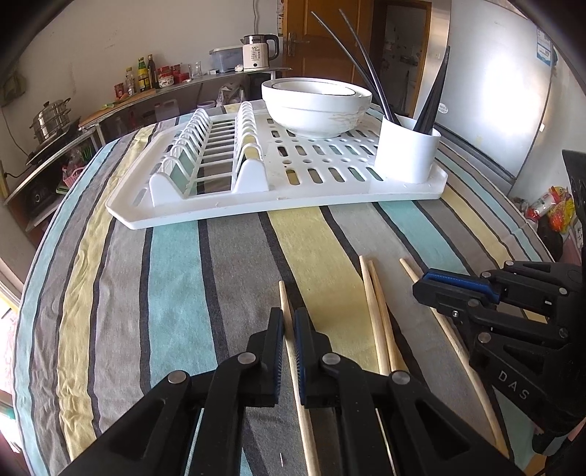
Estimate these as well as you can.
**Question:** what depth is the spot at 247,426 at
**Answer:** I'd estimate 9 cm.

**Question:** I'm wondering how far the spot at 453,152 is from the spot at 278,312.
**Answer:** 47 cm or so.

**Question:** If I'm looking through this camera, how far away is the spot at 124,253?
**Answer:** Depth: 16 cm.

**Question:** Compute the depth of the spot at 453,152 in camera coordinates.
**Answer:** About 33 cm from the camera.

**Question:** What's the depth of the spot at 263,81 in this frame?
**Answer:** I'd estimate 116 cm.

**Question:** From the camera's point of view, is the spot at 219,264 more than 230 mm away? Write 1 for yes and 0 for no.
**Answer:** 0

